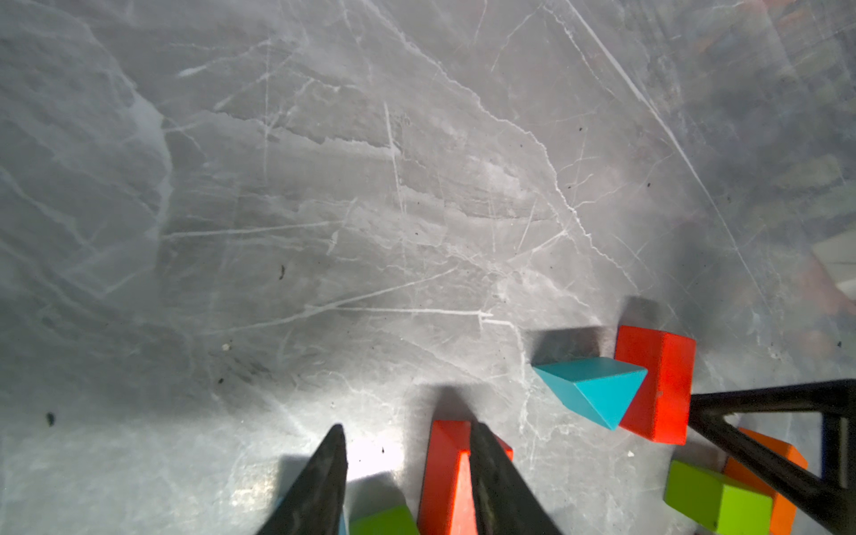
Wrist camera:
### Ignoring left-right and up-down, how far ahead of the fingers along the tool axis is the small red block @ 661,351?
2.8 inches

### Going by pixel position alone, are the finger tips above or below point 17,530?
Above

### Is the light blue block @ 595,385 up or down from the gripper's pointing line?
Down

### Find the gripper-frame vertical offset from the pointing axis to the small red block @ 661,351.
1.2 inches down

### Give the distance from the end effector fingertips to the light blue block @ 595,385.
4.3 inches

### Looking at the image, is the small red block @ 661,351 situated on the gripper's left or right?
Right

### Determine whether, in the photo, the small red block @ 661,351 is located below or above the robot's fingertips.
Above

